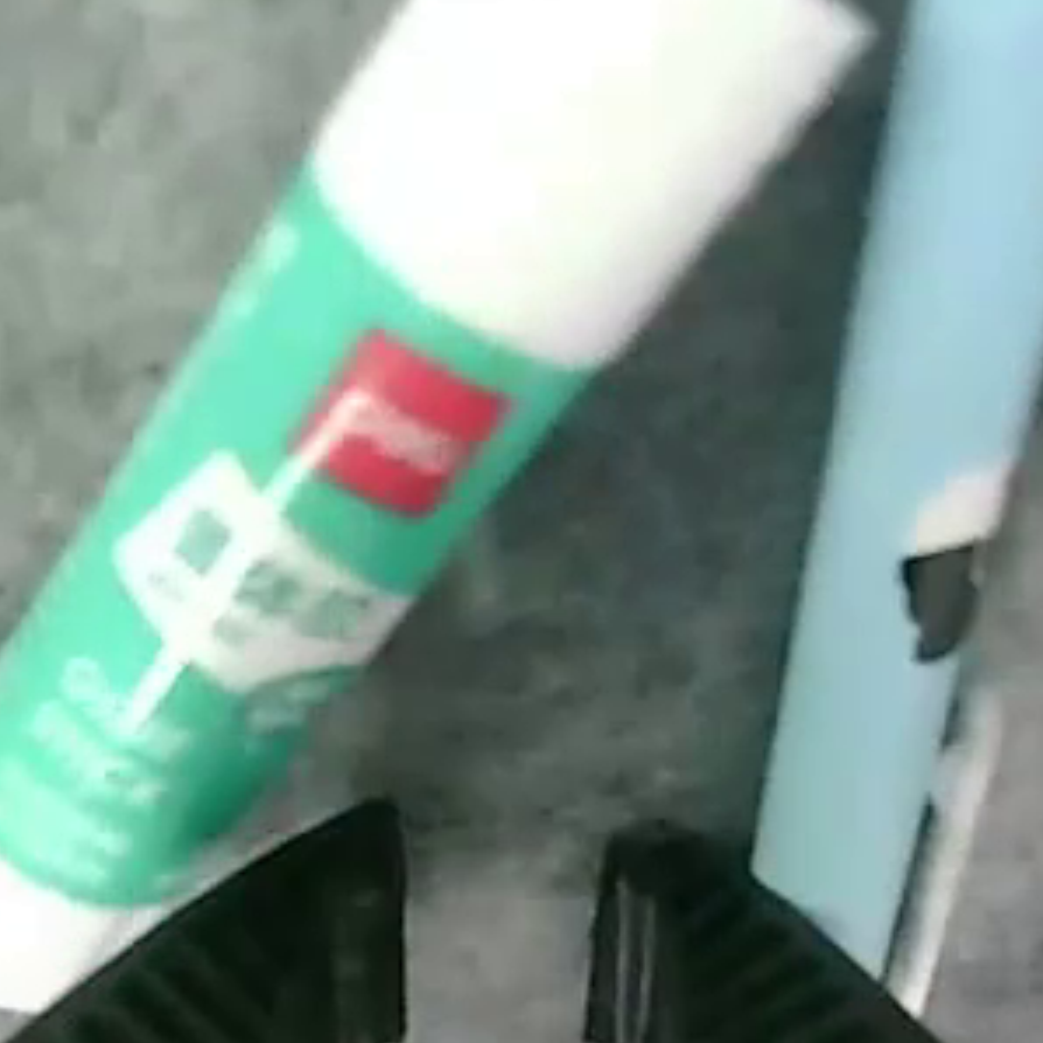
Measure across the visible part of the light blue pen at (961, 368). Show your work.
True size ≈ 1.1 cm
Opposite edges: (846, 343), (1037, 385)
Size in pixels = √((1037 - 846)² + (385 - 343)²) = 196 px
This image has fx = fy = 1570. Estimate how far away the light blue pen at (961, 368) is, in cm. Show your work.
Distance = focal length × true size / size in pixels = 1570 × 1.1 / 196 = 8.8 cm
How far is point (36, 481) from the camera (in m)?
0.10
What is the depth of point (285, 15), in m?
0.09
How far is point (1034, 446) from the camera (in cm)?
9.7
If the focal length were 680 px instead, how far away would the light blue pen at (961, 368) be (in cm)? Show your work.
Distance = focal length × true size / size in pixels = 680 × 1.1 / 196 = 3.8 cm
